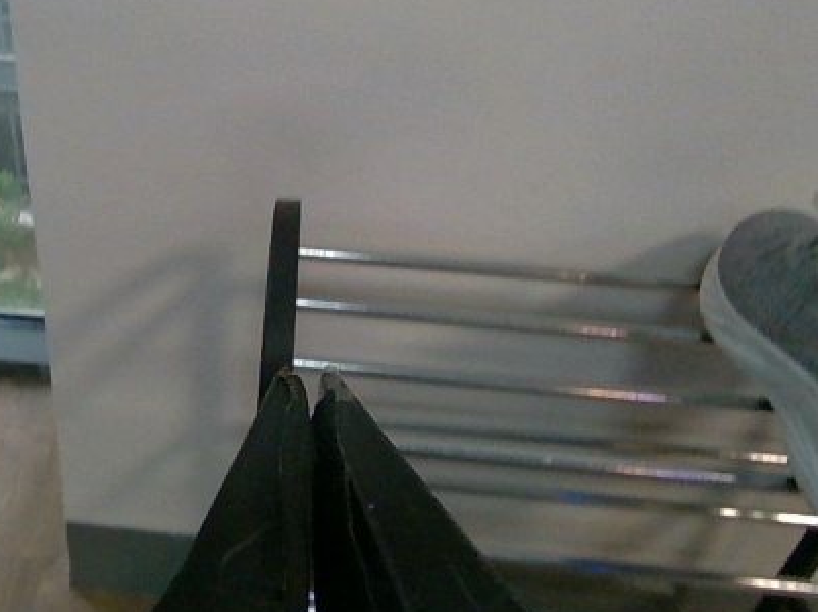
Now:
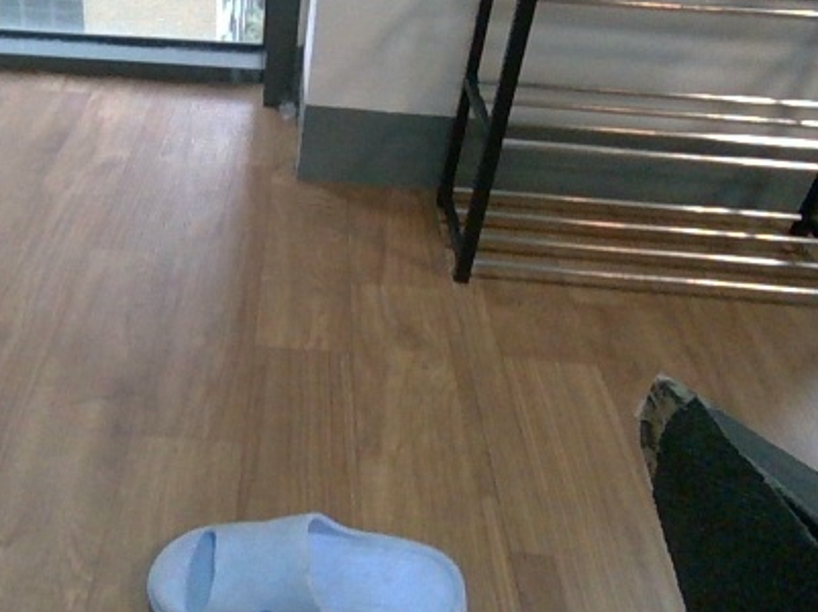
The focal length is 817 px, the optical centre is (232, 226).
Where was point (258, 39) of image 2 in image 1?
hidden
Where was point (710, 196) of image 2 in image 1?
hidden
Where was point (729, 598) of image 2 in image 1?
on the gripper
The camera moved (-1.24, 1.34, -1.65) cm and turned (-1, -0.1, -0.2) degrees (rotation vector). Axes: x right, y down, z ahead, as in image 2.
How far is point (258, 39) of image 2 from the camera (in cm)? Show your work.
Match in image 1: hidden, so can't triangulate
Estimated depth ≈ 153.2 cm
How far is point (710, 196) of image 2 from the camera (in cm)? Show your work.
Match in image 1: hidden, so can't triangulate
Estimated depth ≈ 107.5 cm
